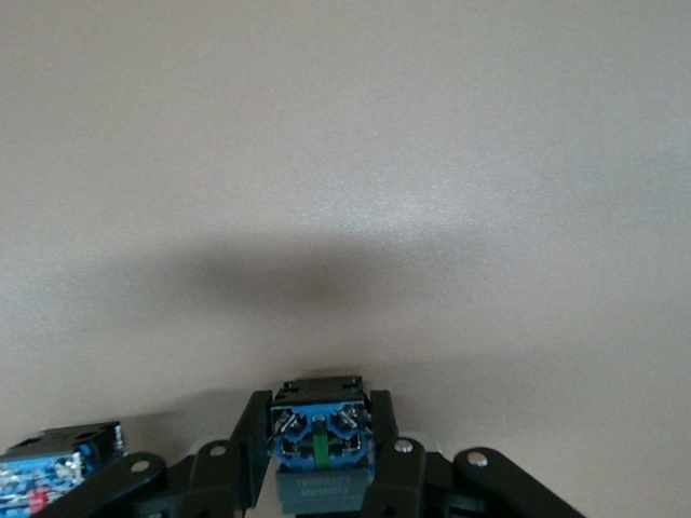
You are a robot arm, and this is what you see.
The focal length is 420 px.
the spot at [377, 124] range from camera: 6.6 inches
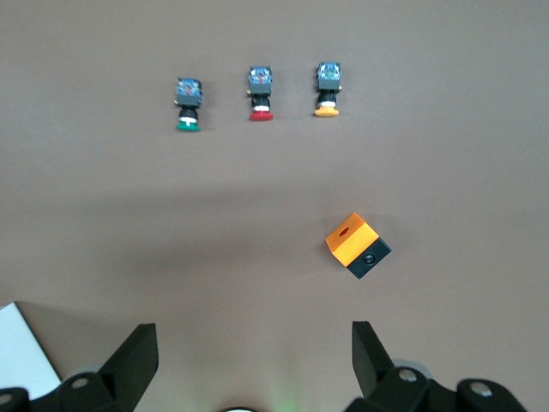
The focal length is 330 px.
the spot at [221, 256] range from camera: 23.6 inches
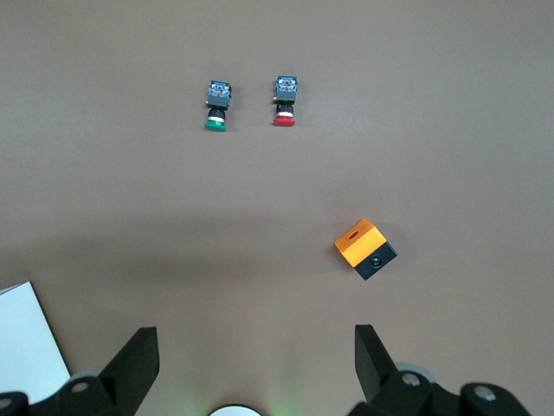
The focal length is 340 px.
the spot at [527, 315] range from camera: 25.6 inches
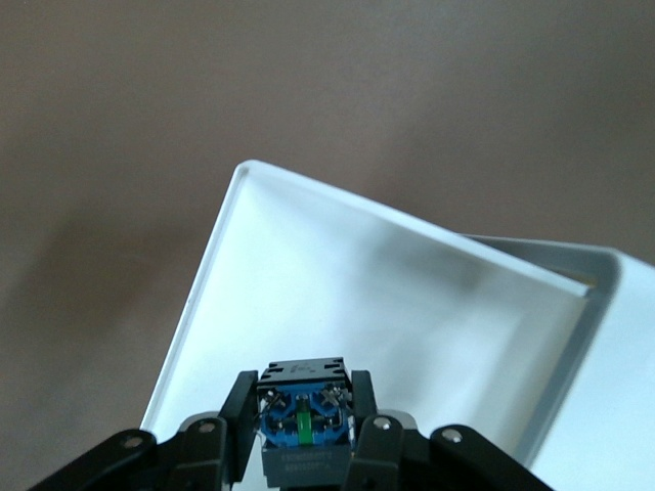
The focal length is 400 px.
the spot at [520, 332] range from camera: 7.6 inches
